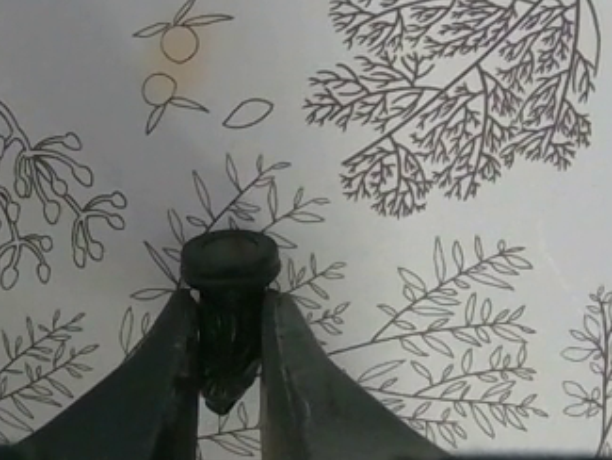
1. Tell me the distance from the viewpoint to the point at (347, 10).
14.5 centimeters
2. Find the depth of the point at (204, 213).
15.1 centimeters
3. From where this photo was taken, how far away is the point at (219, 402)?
15.4 centimeters
